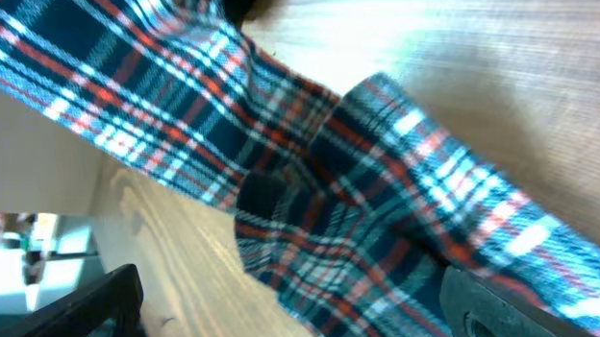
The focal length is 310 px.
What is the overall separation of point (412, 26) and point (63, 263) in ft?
9.31

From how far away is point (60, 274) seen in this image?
7.462 ft

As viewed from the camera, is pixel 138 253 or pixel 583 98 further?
pixel 138 253

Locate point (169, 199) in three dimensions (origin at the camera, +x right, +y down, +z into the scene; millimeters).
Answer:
(-195, 46, 467)

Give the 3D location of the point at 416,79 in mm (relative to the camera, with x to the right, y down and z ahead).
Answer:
(83, -63, 221)

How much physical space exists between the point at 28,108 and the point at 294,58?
654 mm

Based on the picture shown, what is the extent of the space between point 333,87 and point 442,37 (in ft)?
0.31

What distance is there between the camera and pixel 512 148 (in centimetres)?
17.6

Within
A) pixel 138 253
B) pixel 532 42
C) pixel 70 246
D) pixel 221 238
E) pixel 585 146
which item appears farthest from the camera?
pixel 70 246

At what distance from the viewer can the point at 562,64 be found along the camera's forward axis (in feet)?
0.54

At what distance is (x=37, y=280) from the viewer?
5.511 ft

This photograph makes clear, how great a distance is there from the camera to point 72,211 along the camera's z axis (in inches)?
30.71

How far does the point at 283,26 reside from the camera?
1.089 feet

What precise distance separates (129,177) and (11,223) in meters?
1.66

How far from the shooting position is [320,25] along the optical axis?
0.29 m

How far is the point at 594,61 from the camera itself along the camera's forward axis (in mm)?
156

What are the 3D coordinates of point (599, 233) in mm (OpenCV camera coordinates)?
(142, 31, 148)

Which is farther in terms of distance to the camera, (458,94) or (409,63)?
(409,63)

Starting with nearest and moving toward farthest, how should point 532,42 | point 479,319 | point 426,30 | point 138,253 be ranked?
1. point 479,319
2. point 532,42
3. point 426,30
4. point 138,253

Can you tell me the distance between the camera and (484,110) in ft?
0.62

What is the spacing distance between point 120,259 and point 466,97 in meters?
0.62

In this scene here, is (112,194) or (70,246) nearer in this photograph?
(112,194)

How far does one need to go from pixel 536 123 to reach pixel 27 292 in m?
2.34
